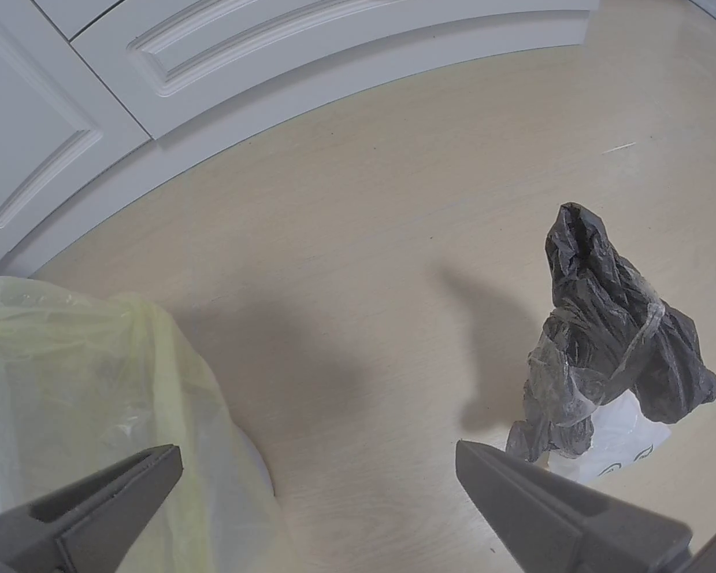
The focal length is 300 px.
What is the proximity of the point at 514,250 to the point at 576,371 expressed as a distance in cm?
16.7

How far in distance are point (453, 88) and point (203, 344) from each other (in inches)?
19.50

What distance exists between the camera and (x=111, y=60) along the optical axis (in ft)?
0.750

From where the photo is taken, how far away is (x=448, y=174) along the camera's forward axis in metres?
0.342

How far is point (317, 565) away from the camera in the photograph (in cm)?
20.2

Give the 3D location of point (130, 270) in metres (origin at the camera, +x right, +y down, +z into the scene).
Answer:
(-0.332, -0.026, 0.364)

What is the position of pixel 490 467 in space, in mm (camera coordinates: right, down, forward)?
(40, 51, 76)

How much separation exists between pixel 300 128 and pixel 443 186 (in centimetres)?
23.2

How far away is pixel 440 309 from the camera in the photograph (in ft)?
0.925

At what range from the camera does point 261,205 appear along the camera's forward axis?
36.7 cm

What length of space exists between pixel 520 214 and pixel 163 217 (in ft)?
1.577

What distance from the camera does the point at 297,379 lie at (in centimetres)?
27.5

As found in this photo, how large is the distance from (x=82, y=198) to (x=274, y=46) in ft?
1.285

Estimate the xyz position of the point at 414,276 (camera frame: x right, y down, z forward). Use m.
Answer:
(0.057, -0.010, 0.299)

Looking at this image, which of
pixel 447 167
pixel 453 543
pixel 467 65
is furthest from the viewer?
pixel 467 65

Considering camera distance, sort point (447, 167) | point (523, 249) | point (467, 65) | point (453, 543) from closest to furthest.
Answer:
1. point (453, 543)
2. point (523, 249)
3. point (447, 167)
4. point (467, 65)

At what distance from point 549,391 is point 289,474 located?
0.728 ft

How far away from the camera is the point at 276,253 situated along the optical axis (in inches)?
13.13

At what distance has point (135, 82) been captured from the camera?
0.877 ft

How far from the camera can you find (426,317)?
11.06 inches

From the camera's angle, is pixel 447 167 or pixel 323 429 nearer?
pixel 323 429
